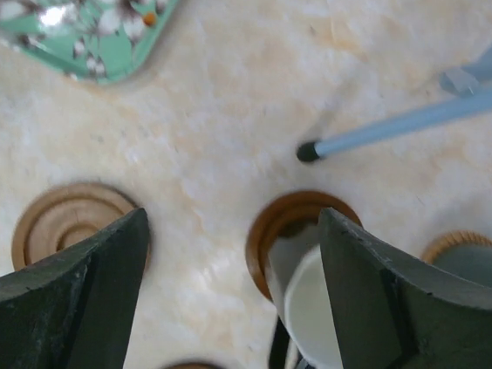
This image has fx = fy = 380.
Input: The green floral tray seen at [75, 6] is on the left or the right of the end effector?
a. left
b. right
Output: a.
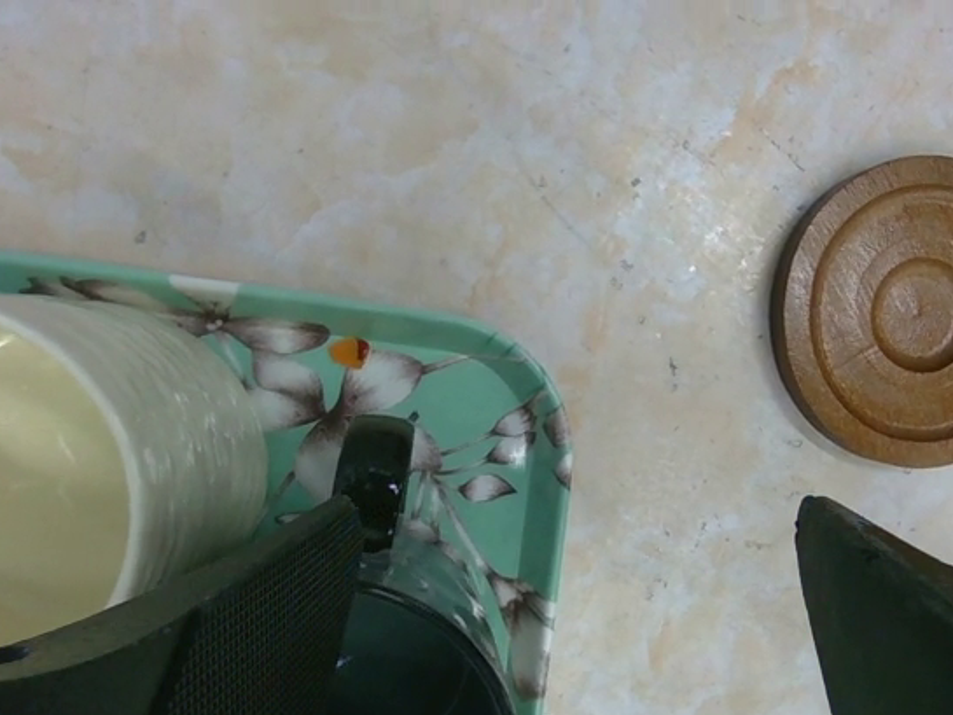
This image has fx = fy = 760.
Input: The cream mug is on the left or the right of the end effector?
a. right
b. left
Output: b.
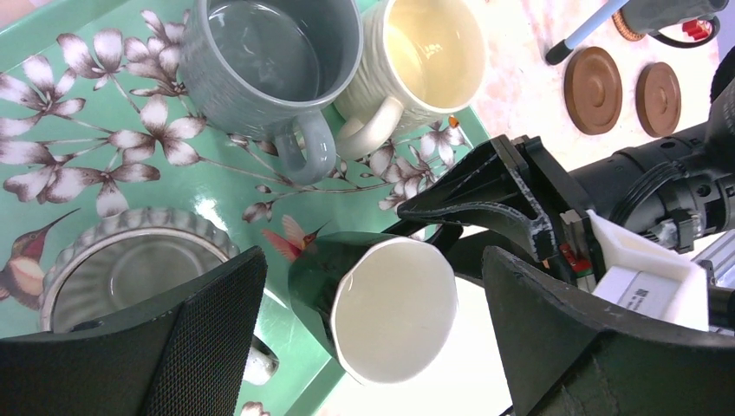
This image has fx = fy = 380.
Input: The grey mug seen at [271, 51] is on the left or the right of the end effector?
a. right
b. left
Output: b.
